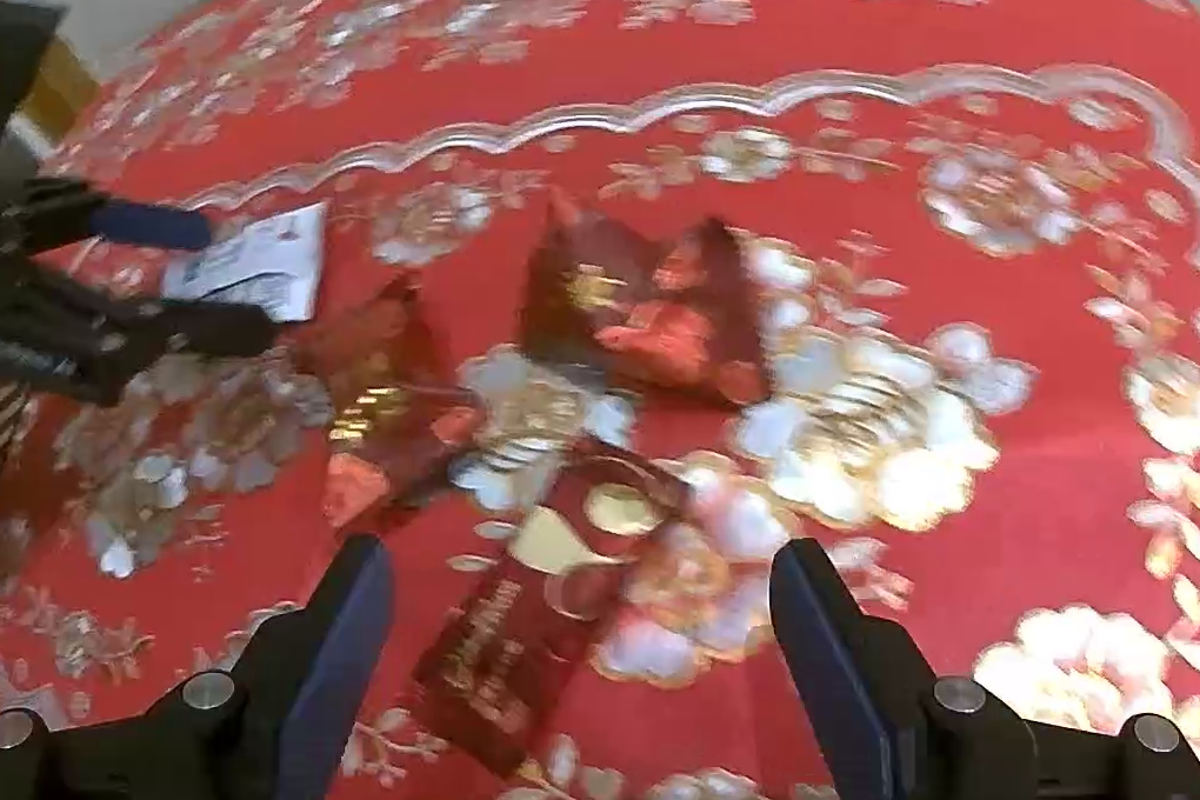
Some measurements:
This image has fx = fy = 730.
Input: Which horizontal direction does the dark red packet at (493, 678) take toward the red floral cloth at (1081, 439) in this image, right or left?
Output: right
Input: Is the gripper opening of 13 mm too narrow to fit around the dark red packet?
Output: yes
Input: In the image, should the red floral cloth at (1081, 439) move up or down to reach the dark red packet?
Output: down
